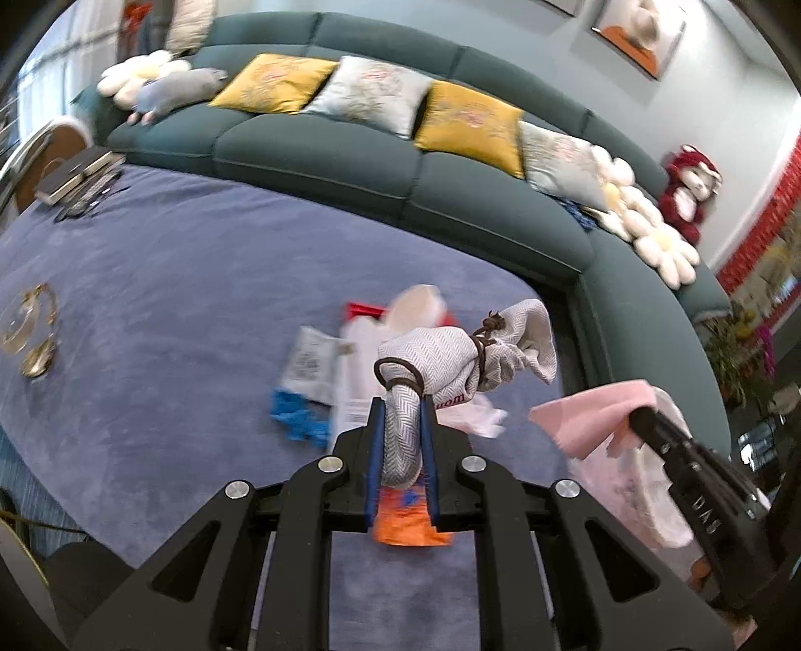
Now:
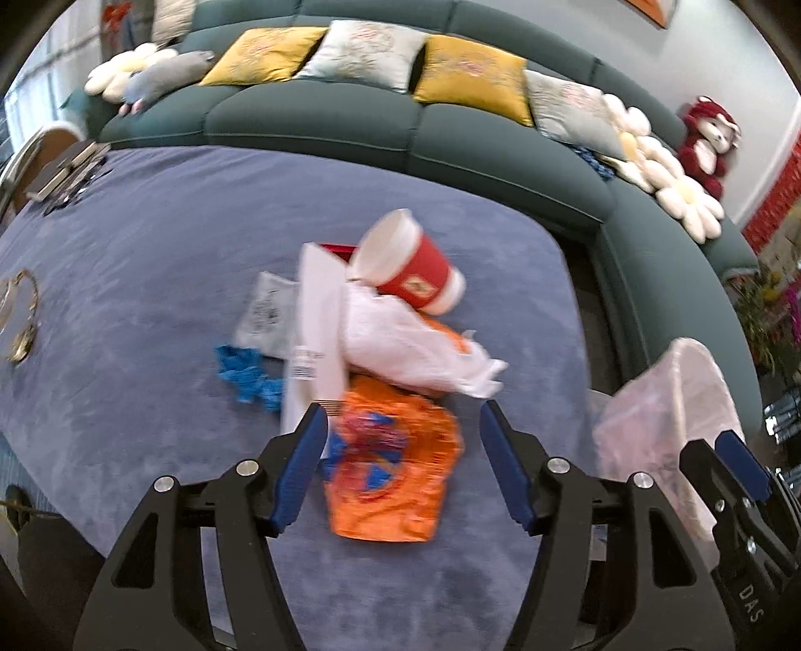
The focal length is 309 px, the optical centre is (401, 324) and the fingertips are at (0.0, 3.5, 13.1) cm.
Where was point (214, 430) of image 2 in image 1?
[267, 463]
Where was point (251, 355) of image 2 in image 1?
[300, 399]
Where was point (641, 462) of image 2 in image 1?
[608, 485]
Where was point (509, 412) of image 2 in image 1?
[499, 446]
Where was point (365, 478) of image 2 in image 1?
[401, 498]
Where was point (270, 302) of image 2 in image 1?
[312, 354]
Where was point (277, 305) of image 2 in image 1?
[318, 356]
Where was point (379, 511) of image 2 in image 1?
[411, 523]
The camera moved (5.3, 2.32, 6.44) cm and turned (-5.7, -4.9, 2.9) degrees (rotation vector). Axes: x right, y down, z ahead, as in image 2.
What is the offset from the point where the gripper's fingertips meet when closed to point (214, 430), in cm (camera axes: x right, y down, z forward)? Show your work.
Same point in image 1: (267, 463)
Lens distortion: too large to triangulate
Depth by eye ≈ 20.0 cm
Right of the camera ≈ -14.8 cm
Down from the camera ≈ 8.3 cm
From the fingertips = (right, down, depth) − fingertips = (-14.8, 8.3, 20.0) − (0.0, 3.5, 13.1) = (-14.8, 4.8, 6.9) cm
Would the fingertips close on that exact spot? no
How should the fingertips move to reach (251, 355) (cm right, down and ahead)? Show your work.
Same point in image 1: (300, 399)
Lens distortion: too large to triangulate
Depth by eye ≈ 23.0 cm
Right of the camera ≈ -12.3 cm
Down from the camera ≈ 2.5 cm
From the fingertips = (right, down, depth) − fingertips = (-12.3, 2.5, 23.0) − (0.0, 3.5, 13.1) = (-12.3, -1.0, 9.9) cm
Would the fingertips close on that exact spot? no
